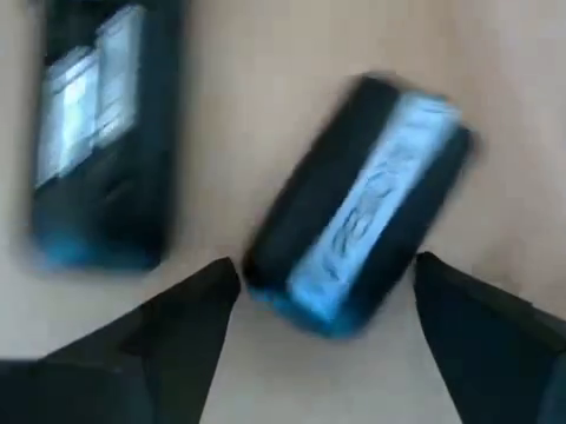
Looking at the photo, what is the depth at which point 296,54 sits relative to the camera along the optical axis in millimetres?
97

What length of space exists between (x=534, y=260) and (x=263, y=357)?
0.236 feet

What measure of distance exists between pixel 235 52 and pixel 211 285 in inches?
2.29

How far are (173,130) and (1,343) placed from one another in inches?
2.79

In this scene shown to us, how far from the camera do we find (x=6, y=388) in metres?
0.04

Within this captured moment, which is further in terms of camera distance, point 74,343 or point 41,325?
point 41,325

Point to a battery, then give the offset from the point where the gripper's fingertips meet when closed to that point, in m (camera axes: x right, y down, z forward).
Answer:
(369, 237), offset (0.008, -0.013, -0.017)

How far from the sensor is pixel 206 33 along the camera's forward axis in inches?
3.84

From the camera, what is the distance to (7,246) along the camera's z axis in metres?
0.10

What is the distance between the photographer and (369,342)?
9.7 centimetres

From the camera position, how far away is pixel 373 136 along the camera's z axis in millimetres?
93

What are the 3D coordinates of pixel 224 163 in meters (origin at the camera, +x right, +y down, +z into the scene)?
(-0.015, -0.012, 0.098)

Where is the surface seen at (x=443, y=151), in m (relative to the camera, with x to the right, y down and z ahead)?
(0.039, -0.015, 0.093)

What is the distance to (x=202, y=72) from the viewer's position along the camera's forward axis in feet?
0.32

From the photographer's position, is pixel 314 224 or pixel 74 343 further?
pixel 314 224

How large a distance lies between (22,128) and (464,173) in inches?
4.41

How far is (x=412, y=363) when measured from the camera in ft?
0.32
